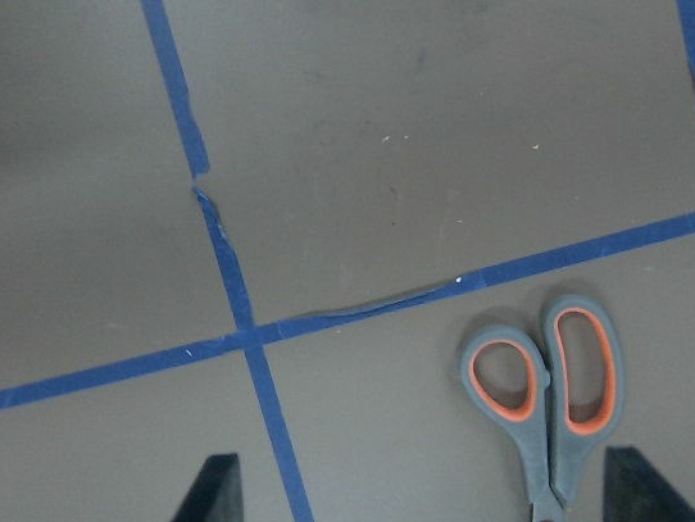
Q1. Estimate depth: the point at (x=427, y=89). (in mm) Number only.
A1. 274

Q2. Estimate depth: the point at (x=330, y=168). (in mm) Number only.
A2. 282

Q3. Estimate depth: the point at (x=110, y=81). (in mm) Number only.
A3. 282

